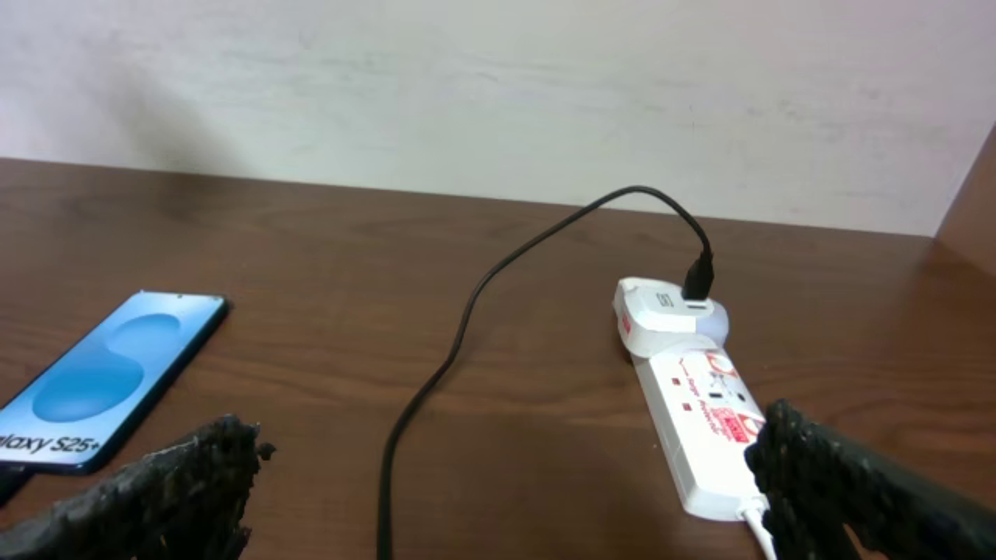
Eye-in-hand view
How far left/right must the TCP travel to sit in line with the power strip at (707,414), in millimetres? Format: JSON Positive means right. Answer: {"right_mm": 125}
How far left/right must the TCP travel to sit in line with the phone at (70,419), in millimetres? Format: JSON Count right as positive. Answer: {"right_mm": -237}
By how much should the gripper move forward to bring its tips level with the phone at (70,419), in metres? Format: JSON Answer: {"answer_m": 0.147}
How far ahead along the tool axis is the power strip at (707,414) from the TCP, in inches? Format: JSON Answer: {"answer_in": 6.5}
